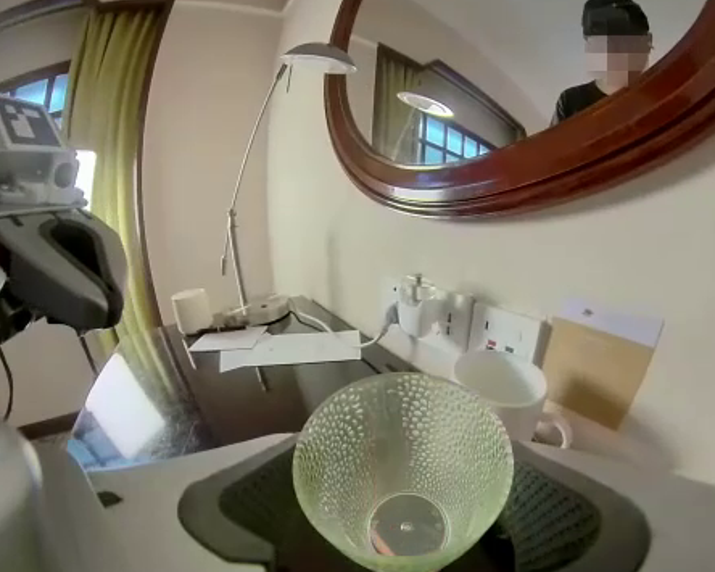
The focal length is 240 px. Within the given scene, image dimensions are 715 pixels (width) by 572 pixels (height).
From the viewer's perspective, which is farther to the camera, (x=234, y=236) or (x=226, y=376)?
(x=234, y=236)

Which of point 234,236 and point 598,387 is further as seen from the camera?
point 234,236

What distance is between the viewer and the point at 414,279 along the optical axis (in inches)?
11.50

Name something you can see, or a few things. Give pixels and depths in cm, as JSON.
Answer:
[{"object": "mug", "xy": [501, 382], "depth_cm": 18.1}, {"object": "cup", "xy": [405, 453], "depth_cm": 7.9}]

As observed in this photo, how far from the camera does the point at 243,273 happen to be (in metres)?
1.249

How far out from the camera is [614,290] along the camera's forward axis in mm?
138

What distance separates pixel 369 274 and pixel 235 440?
354mm

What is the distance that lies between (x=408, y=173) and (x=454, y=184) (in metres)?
0.089

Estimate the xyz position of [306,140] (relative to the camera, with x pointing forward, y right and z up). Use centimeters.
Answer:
(73.3, -17.1, 45.6)

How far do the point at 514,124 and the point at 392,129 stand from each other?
22.8cm

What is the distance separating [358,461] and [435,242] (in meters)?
0.300

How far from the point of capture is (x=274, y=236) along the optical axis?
1.165 metres

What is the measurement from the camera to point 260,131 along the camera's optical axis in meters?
1.130

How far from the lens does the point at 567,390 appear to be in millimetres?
174

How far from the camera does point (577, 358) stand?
167 millimetres

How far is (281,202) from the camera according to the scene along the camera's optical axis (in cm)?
100.8

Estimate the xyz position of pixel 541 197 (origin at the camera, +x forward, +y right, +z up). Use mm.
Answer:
(175, 160, 86)

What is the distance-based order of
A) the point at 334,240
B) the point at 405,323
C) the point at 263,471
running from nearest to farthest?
1. the point at 263,471
2. the point at 405,323
3. the point at 334,240
